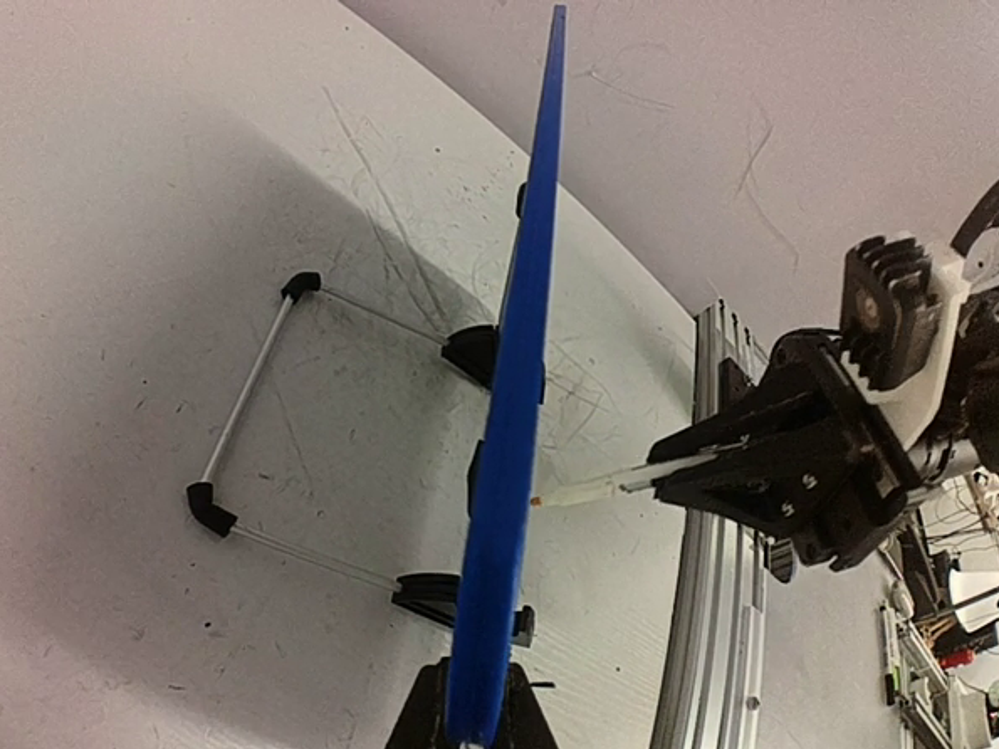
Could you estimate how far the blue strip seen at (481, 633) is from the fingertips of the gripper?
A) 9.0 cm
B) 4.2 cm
B) 4.2 cm
